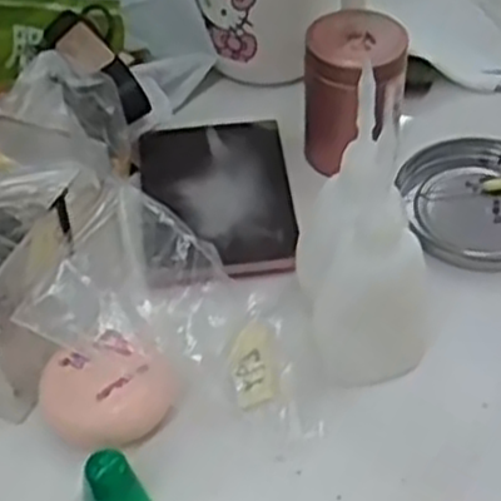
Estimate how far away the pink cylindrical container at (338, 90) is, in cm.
40.9
